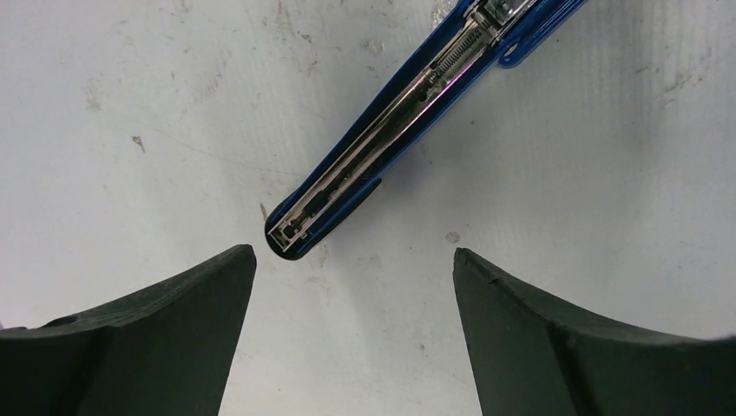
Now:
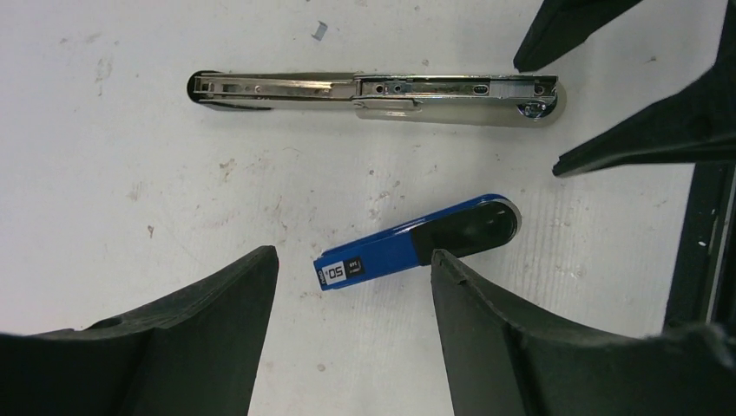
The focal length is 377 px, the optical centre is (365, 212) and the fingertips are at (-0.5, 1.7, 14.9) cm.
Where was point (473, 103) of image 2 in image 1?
out of view
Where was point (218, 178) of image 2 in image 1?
[174, 11]
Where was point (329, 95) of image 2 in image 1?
out of view
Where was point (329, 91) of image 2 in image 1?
out of view
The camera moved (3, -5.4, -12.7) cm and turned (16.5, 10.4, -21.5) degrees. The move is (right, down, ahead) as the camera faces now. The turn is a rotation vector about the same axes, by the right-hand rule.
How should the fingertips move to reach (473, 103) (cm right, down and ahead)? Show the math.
Same point in image 1: out of view, so can't triangulate
Depth by eye ~ 27.0 cm
Right of the camera = (x - centre x) * depth / focal length = (473 - 365) * 27.0 / 377 = 7.7 cm
Down from the camera = (y - centre y) * depth / focal length = (103 - 212) * 27.0 / 377 = -7.8 cm
From the fingertips = (right, down, depth) - fingertips = (7.7, -7.8, 27.0) - (-0.5, 1.7, 14.9) = (8.2, -9.5, 12.1) cm
Is that point where the fingertips would close? no
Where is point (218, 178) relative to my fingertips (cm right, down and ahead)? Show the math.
Same point in image 1: (174, 11)
Lens distortion: small
Corrected for the turn = (174, 11) rotated by (-16.5, -10.4, 21.5) degrees = (181, 58)
Parallax in y = 58 - 178 = -120 px
Pixels from centre = 58 - 212 = -154 px
Depth = (focal length * move down - pixels from centre * move ahead) / parallax = (377 * (-5.4) - (-154) * (-12.7)) / (-120) = (-2035.8 - 1955.8) / (-120) = -3991.6 / (-120) = 33.3 cm
Right of the camera ~ -13.1 cm
Down from the camera ~ -3.1 cm
From the fingertips = (right, down, depth) - fingertips = (-13.1, -3.1, 33.3) - (-0.5, 1.7, 14.9) = (-12.6, -4.8, 18.4) cm
Is that point where the fingertips would close? no
